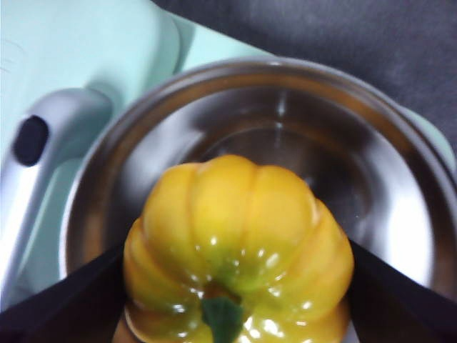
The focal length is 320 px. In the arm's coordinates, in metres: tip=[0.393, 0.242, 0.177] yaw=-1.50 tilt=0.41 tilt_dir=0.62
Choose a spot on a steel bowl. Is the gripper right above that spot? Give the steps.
Steel bowl: at (286, 93)
Going straight down, the gripper lands at: (236, 248)
Error right in the image: about 0.016 m
Error up in the image: about 0.065 m
Image right, in the arm's axes = (cos(yaw), sin(yaw)) = (cos(-1.50), sin(-1.50)) = (0.071, -0.997)
Image up, in the arm's axes = (-sin(yaw), cos(yaw)) = (0.997, 0.071)
Move = error right * image right + error up * image up = 0.016 * (0.071, -0.997) + 0.065 * (0.997, 0.071) = (0.066, -0.011) m
Goal = tip + move = (0.393, 0.242) + (0.066, -0.011) = (0.459, 0.231) m
Distance to move = sqrt(0.066^2 + (-0.011)^2) = 0.067 m
Lined up (within 0.02 m)? 0.067 >= 0.02, so no
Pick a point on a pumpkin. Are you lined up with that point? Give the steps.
Pumpkin: at (238, 236)
Going straight down, the gripper lands at: (236, 248)
Error right in the image: about 0.009 m
Error up in the image: about 0.014 m
Image right, in the arm's axes = (cos(yaw), sin(yaw)) = (cos(-1.50), sin(-1.50)) = (0.071, -0.997)
Image up, in the arm's axes = (-sin(yaw), cos(yaw)) = (0.997, 0.071)
Move = error right * image right + error up * image up = 0.009 * (0.071, -0.997) + 0.014 * (0.997, 0.071) = (0.015, -0.008) m
Goal = tip + move = (0.393, 0.242) + (0.015, -0.008) = (0.408, 0.234) m
Distance to move = sqrt(0.015^2 + (-0.008)^2) = 0.017 m
Lined up (within 0.02 m)? 0.017 < 0.02, so yes
